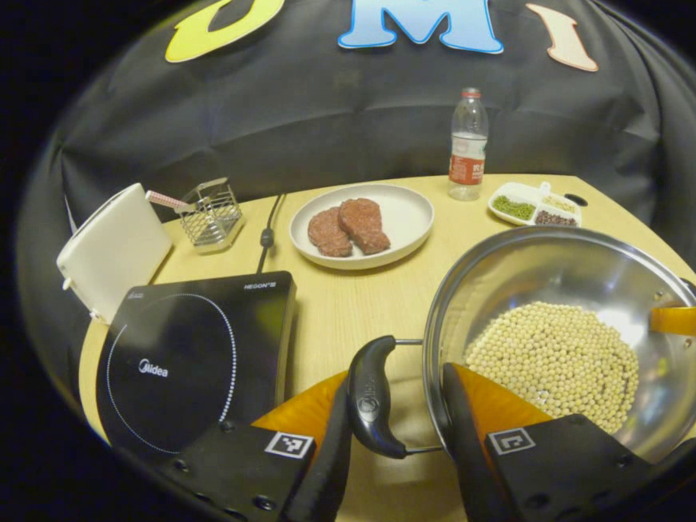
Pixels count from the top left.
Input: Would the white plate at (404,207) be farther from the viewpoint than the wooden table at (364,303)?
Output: yes
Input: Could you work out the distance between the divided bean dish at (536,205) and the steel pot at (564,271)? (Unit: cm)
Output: They're about 22.8 centimetres apart.
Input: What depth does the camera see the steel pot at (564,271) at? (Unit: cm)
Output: It's 19.1 centimetres away.
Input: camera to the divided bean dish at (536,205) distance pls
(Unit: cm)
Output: That's 34.8 centimetres.
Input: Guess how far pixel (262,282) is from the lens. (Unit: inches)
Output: Looks like 10.0 inches.
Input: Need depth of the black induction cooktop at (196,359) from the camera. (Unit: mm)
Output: Maybe 184 millimetres.
